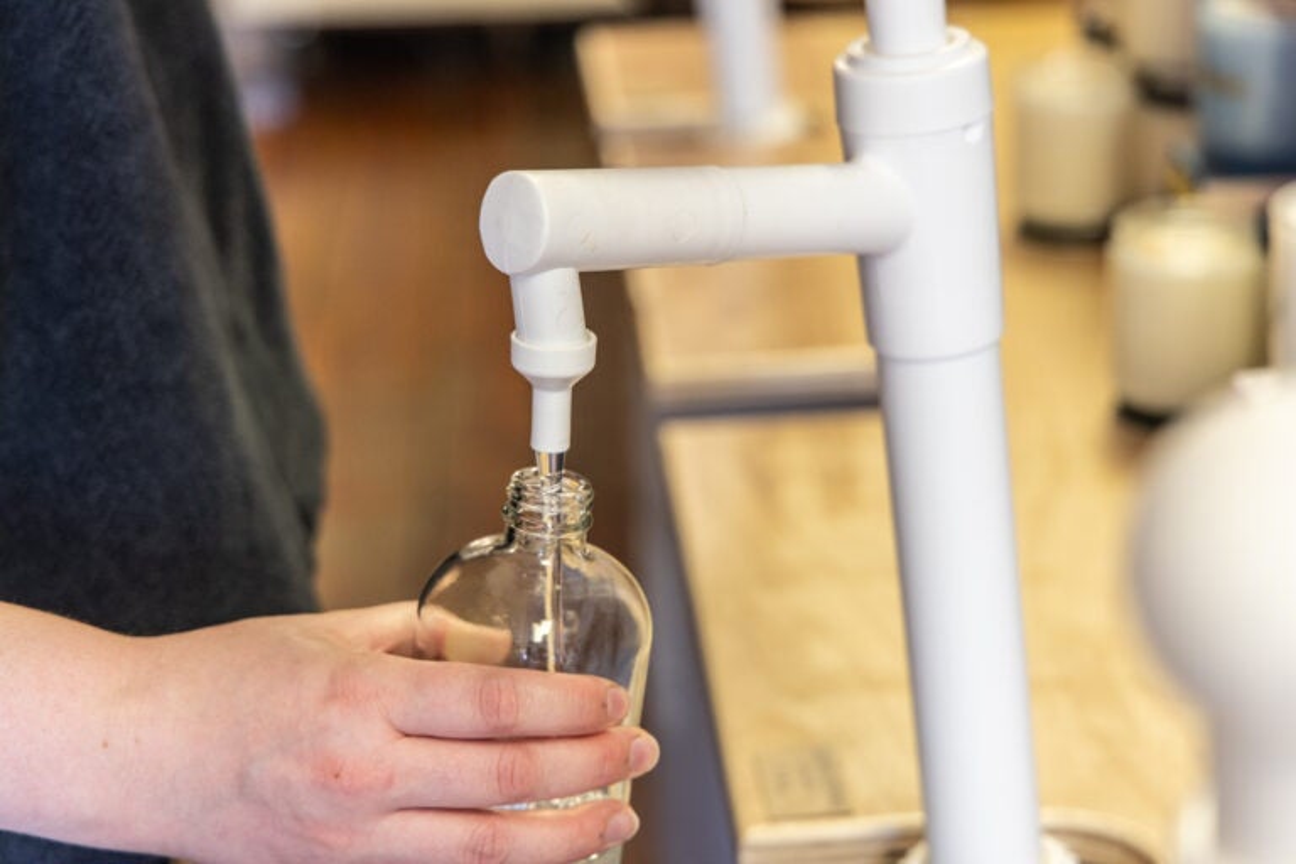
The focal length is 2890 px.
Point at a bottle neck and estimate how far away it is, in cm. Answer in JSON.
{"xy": [547, 507], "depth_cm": 90.8}
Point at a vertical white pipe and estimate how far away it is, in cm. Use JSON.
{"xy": [945, 432], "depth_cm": 94.8}
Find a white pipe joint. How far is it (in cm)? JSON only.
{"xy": [660, 237], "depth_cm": 85.9}
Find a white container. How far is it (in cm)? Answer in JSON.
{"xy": [1182, 304], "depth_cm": 152.6}
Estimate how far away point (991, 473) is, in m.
0.956
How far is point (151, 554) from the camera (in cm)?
117.1
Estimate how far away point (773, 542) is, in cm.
145.9
